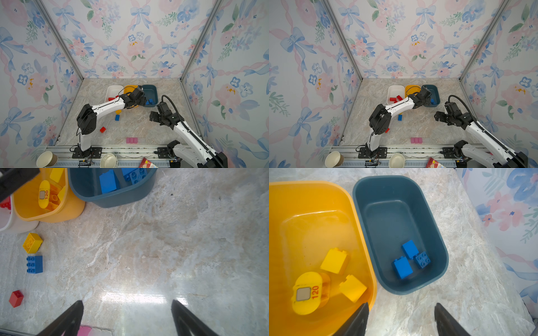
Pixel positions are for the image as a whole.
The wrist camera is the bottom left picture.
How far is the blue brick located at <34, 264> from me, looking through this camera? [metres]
roughly 0.270 m
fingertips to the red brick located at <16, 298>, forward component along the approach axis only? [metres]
roughly 0.149 m
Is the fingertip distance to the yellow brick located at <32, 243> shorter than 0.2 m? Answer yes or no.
no
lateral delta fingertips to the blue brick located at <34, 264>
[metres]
left 0.263 m
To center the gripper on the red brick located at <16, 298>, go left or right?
left
